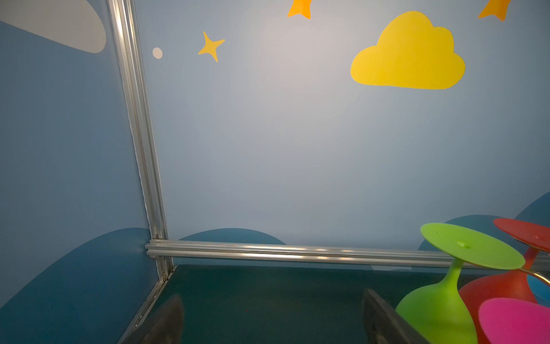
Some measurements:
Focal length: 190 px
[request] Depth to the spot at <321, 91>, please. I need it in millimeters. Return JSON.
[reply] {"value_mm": 436}
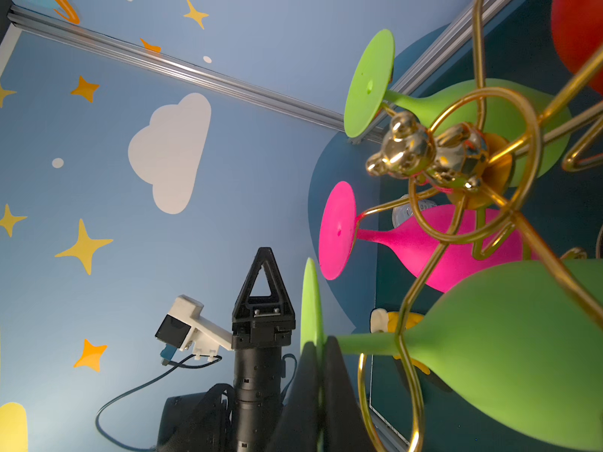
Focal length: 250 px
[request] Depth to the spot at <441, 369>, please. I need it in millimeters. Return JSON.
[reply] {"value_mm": 108}
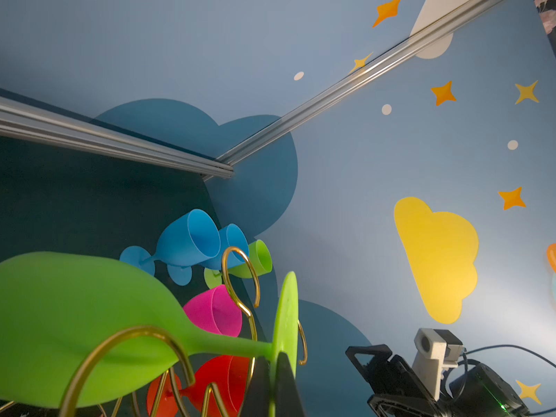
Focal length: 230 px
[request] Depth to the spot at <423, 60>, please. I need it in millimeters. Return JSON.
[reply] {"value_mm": 649}
